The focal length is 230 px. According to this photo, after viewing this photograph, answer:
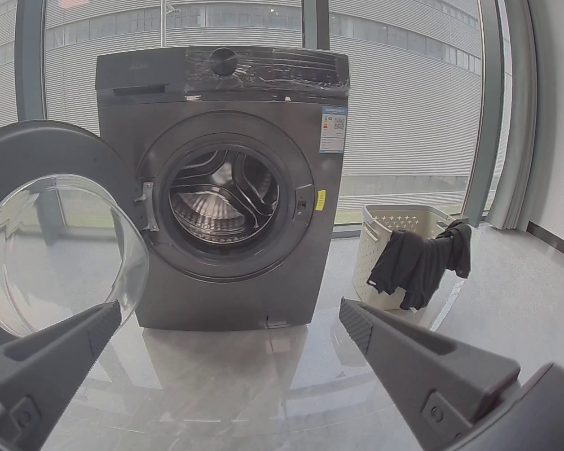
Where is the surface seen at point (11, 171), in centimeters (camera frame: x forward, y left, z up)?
(16.4, 33.9, 5.5)

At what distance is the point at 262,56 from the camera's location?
0.41 meters

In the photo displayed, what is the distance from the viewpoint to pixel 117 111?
0.38 meters

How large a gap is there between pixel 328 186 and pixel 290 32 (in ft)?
2.89

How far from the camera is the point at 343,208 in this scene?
143.3 cm

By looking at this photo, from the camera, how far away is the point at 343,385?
2.063 ft

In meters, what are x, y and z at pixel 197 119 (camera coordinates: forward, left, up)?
(0.432, 0.172, 0.222)

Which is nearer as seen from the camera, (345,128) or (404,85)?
(345,128)

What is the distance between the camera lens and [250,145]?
1.612ft

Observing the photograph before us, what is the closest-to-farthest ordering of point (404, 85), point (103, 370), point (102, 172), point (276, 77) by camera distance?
point (102, 172) → point (276, 77) → point (103, 370) → point (404, 85)

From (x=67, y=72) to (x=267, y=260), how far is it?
132.4 cm

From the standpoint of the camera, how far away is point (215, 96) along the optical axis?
417 millimetres

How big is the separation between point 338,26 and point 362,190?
0.92 m

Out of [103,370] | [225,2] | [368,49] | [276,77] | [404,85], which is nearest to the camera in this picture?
[276,77]

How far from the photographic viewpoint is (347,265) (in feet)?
3.88

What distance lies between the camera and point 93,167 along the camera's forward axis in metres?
0.30

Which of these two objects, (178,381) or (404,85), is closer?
(178,381)

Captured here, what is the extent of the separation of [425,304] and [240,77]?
953mm

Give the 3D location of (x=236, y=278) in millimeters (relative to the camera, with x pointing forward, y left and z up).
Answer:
(646, 123, -151)

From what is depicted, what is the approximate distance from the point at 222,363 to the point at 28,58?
62.66 inches

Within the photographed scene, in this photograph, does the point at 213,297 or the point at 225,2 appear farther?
the point at 225,2

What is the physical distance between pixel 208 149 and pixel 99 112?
0.869ft

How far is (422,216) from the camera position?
3.308 feet
